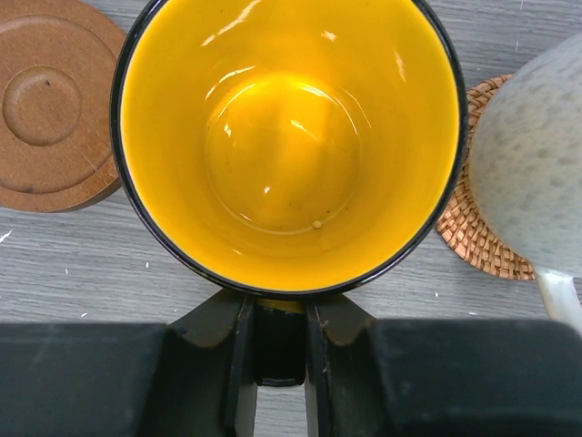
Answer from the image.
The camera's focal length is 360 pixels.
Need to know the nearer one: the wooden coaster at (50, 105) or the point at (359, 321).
the point at (359, 321)
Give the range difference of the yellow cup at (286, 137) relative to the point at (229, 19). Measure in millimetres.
about 32 mm
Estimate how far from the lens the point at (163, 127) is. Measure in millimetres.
about 105 mm
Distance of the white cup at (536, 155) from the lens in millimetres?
about 117 mm
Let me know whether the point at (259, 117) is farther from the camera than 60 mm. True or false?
true
